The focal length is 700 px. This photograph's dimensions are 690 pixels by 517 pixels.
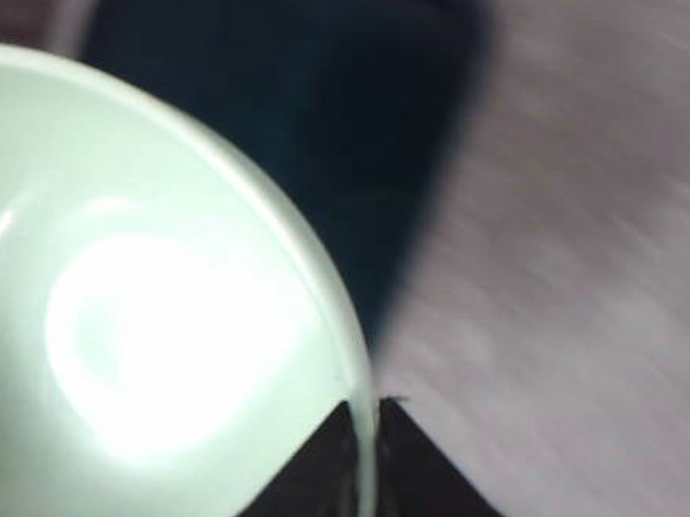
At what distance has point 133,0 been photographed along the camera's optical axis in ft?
0.962

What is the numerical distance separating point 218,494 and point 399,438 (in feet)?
0.225

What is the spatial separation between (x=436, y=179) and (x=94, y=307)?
0.145 meters

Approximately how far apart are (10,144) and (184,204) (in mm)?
36

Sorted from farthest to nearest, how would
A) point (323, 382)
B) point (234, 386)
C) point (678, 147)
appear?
point (678, 147)
point (234, 386)
point (323, 382)

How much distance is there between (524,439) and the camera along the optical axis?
26.5 centimetres

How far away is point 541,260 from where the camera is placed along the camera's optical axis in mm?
262

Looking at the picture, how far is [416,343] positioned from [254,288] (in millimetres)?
133

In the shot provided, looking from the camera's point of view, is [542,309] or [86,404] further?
[542,309]

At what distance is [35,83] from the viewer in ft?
0.437

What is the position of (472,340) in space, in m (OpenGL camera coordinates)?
(0.049, -0.031, -0.269)

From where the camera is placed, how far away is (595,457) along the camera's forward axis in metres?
0.259

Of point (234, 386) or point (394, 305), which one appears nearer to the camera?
point (234, 386)

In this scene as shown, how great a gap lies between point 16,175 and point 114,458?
70 millimetres

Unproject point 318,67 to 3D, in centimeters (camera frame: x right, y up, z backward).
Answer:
(-1.0, 7.5, -27.6)

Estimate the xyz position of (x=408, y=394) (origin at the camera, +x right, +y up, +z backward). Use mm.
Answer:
(25, -53, -275)

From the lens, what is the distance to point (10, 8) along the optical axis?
307 mm

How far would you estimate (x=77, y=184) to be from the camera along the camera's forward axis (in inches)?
6.10

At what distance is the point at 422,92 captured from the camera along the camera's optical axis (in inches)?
10.47

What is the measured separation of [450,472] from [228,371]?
0.257 feet

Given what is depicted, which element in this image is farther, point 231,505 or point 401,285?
point 401,285

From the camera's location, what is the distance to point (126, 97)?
11.0 centimetres

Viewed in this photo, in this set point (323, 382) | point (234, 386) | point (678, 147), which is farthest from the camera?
point (678, 147)
